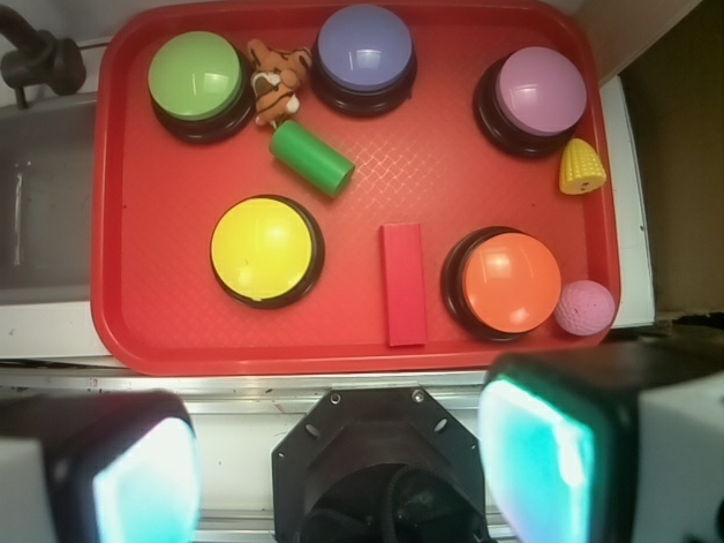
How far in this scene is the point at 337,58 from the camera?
0.273m

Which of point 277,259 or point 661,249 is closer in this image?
point 277,259

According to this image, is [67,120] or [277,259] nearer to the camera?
[277,259]

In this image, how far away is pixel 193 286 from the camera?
0.942 feet

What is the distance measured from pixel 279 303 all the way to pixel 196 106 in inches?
6.12

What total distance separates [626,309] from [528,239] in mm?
112

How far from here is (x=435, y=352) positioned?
0.285 m

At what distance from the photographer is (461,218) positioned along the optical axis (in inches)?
11.88

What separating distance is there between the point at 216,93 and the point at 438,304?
0.228 metres

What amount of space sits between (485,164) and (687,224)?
163 mm

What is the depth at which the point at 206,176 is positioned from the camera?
29.4 cm

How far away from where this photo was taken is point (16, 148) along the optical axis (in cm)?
29.5

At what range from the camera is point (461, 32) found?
0.315 meters

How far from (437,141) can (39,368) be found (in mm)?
372

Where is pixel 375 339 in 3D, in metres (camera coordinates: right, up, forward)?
(0.010, -0.052, 0.291)

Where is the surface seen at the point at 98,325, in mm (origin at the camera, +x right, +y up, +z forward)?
(-199, -41, 270)

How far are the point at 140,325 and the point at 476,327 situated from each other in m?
0.256

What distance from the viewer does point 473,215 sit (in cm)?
30.2

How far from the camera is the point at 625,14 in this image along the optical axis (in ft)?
0.860

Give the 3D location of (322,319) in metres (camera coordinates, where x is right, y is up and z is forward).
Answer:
(-0.030, -0.037, 0.290)
